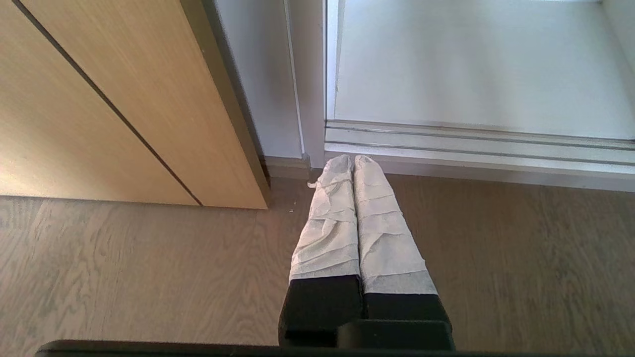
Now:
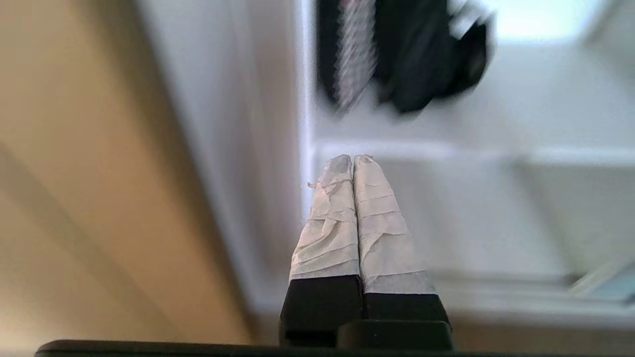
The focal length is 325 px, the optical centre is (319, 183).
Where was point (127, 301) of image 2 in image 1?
[97, 97]
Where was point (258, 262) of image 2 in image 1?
[263, 77]
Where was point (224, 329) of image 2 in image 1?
[224, 153]
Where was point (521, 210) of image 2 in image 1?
[591, 61]
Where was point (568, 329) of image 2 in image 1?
[620, 194]
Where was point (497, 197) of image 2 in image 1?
[563, 45]
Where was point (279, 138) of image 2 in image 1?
out of view
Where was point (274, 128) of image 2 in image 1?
out of view
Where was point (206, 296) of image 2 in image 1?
[192, 89]
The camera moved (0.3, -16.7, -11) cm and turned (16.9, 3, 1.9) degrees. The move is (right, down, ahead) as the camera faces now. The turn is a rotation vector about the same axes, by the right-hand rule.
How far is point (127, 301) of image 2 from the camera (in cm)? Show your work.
In image 1: (97, 97)
Lens distortion: small
Without the rotation = (97, 97) rotated by (-16.9, -3, -1.9) degrees = (77, 201)
Parallax in y = 201 − 301 = -100 px
Pixels from centre = 201 − 183 = 18 px
Depth = (focal length × move down − pixels from centre × move ahead) / parallax = (325 × (-16.7) − 18 × (-11)) / (-100) = (-5427.5 − (-198)) / (-100) = -5229.5 / (-100) = 52.3 cm
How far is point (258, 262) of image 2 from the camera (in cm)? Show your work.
In image 1: (263, 77)
Lens distortion: small
Without the rotation = (263, 77) rotated by (-16.9, -3, -1.9) degrees = (247, 178)
Parallax in y = 178 − 262 = -84 px
Pixels from centre = 178 − 183 = -5 px
Depth = (focal length × move down − pixels from centre × move ahead) / parallax = (325 × (-16.7) − (-5) × (-11)) / (-84) = (-5427.5 − 55) / (-84) = -5482.5 / (-84) = 65.3 cm
